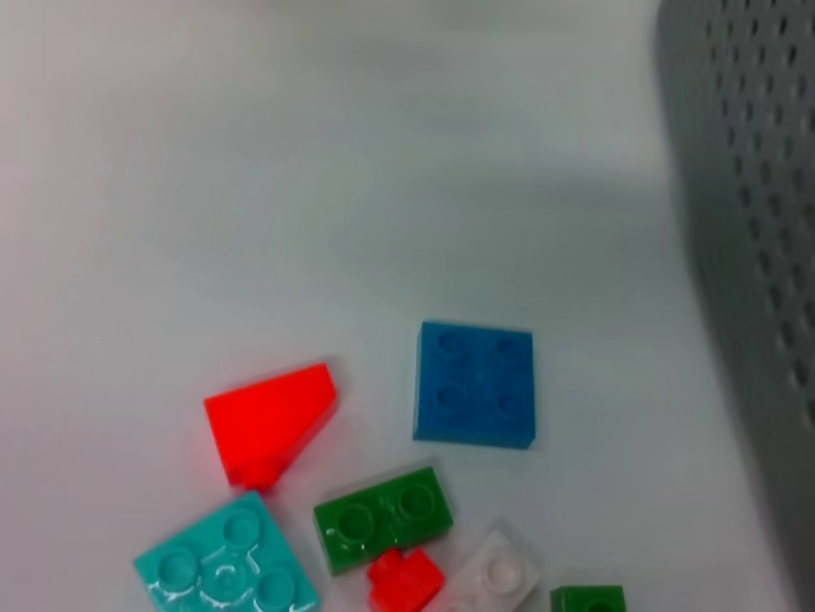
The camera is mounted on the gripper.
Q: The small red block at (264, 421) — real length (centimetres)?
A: 2.8 centimetres
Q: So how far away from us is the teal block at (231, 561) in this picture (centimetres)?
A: 17.4 centimetres
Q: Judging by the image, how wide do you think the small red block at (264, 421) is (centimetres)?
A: 2.0 centimetres
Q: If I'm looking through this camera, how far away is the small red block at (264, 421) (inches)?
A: 7.2 inches
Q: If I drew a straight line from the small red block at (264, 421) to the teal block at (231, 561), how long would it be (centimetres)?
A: 3.2 centimetres
